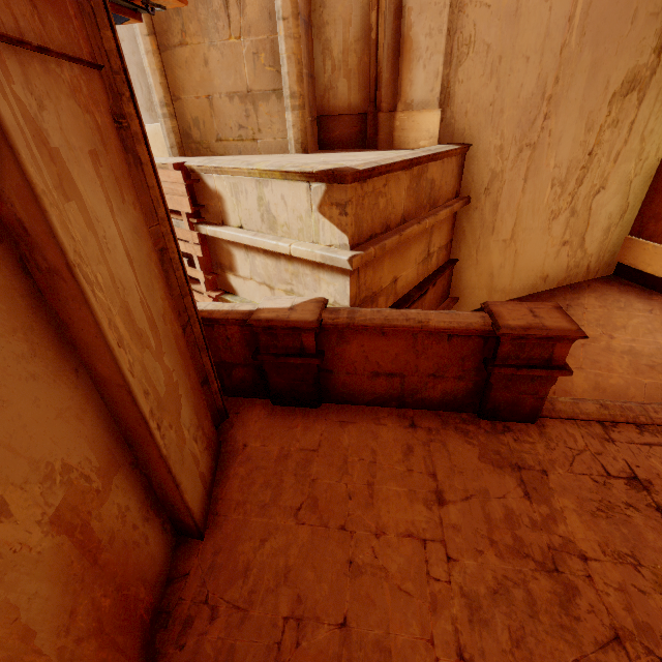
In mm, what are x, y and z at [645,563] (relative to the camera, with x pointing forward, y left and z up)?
(2434, -2316, -1707)

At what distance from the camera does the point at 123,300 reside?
1.85 metres

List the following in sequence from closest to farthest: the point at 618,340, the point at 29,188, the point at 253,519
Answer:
the point at 29,188 → the point at 253,519 → the point at 618,340

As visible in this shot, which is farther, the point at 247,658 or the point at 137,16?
the point at 137,16

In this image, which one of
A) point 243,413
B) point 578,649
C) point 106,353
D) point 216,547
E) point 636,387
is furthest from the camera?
point 636,387

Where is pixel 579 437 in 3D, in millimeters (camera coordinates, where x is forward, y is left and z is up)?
(3393, -2550, -1087)

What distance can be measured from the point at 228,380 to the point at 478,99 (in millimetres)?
6053

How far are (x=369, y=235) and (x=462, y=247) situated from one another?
3600mm

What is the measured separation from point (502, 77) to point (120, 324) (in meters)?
6.81

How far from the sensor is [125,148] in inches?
87.3

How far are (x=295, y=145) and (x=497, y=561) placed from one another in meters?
6.23

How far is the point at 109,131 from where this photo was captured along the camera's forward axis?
188 cm

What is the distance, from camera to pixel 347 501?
292cm

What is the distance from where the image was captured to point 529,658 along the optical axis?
2035mm

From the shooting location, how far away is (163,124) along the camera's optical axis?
606cm

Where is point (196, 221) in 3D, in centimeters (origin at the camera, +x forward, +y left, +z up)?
(533, 217, 176)

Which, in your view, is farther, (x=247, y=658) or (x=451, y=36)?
(x=451, y=36)

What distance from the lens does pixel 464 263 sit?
7168 mm

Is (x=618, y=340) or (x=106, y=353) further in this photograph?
(x=618, y=340)

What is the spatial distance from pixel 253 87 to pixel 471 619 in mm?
7225

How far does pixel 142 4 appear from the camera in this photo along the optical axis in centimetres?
273

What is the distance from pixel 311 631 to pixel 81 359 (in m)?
2.23

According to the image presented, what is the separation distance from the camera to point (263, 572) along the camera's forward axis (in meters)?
2.48
